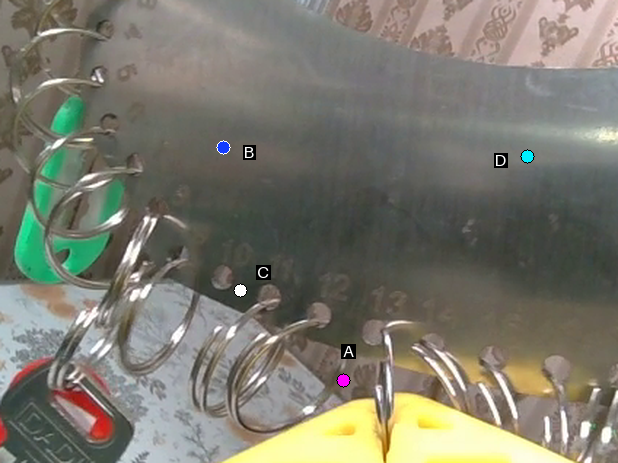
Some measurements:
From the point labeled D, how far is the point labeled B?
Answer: 5 centimeters
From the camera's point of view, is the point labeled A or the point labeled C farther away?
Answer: The point labeled A
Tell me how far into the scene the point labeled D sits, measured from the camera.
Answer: 8 centimeters
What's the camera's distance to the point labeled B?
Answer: 10 centimeters
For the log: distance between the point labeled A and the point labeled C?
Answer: 68 centimeters
